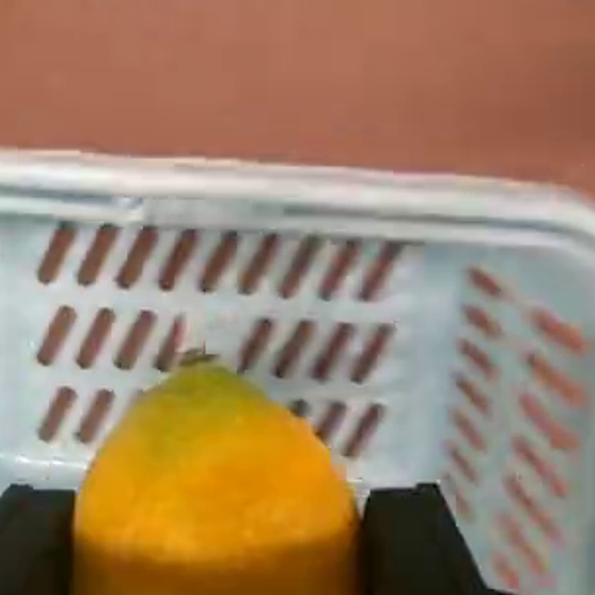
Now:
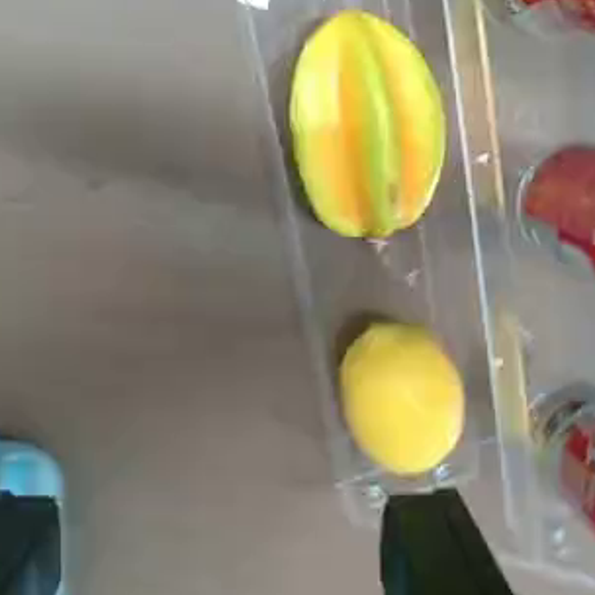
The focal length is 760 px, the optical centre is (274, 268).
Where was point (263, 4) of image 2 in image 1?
out of view
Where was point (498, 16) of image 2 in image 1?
out of view
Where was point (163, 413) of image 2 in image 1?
[550, 163]
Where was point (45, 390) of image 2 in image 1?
[431, 153]
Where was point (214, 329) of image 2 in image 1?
[591, 61]
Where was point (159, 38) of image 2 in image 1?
out of view
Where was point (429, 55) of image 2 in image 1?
out of view
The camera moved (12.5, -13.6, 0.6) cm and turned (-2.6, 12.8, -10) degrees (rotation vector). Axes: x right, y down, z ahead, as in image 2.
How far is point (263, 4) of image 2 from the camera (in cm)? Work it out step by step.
In image 1: out of view, so can't triangulate
Depth by eye ≈ 36.4 cm
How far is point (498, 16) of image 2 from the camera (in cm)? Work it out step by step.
In image 1: out of view, so can't triangulate
Depth by eye ≈ 29.7 cm
